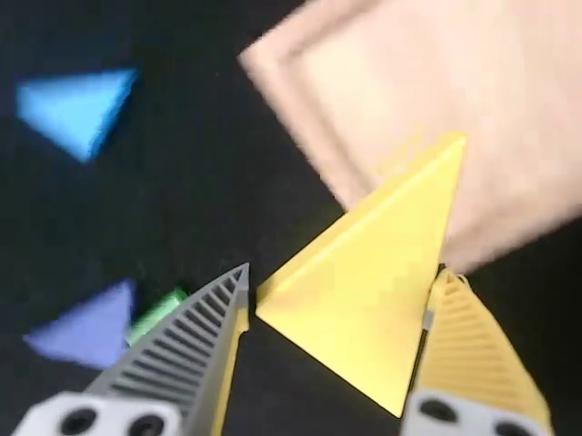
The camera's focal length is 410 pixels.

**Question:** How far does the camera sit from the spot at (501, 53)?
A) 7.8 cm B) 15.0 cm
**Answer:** B

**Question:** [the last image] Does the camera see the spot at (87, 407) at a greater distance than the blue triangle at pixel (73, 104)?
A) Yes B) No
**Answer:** B

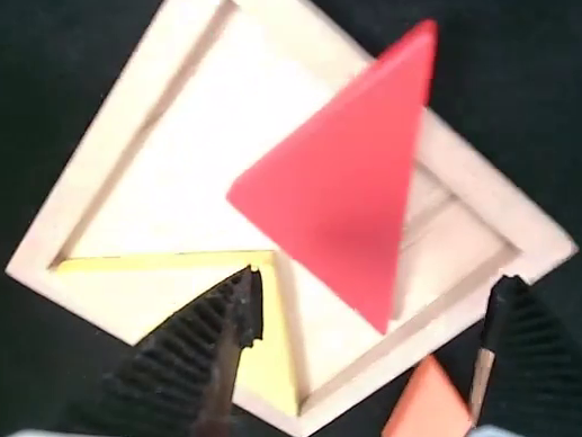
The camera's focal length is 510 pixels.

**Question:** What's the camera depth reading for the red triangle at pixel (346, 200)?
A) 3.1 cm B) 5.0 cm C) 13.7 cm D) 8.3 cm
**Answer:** C

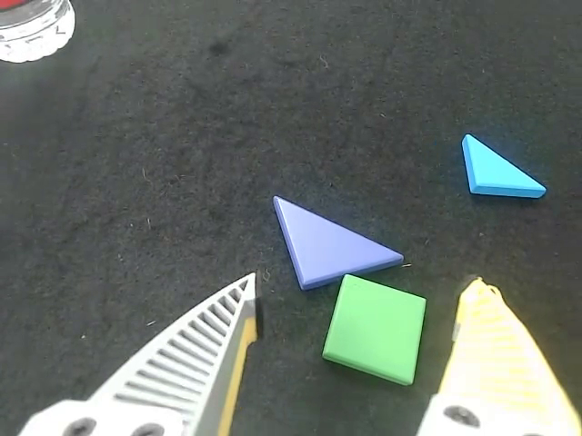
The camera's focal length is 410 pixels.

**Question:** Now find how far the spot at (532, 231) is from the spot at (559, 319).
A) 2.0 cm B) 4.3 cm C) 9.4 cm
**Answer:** B

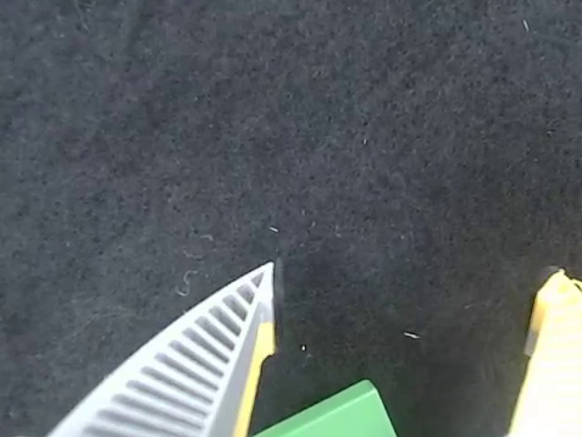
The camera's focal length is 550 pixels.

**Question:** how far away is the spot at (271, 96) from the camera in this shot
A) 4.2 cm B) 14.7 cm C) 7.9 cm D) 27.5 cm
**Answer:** B

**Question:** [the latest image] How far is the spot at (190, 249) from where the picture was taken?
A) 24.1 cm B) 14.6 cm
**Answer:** B

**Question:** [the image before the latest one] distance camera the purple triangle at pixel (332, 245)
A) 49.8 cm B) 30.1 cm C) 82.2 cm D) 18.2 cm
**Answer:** D

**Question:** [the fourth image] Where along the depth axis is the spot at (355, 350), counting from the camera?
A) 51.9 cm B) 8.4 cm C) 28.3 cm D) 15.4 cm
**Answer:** D

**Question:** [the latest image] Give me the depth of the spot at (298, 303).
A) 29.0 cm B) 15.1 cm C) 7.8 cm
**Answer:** B

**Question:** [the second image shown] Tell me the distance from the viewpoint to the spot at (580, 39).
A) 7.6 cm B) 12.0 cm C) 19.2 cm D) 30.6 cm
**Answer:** B

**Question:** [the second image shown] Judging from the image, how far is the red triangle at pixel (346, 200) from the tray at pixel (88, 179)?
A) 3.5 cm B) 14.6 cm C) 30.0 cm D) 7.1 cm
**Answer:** D

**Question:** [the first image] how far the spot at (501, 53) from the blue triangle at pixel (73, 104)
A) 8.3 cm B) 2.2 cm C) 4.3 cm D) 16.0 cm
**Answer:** D

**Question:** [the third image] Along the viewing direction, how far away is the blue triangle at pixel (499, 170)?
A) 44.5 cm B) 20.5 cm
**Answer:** B

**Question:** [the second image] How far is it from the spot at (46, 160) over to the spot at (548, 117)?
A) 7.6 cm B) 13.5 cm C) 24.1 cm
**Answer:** B

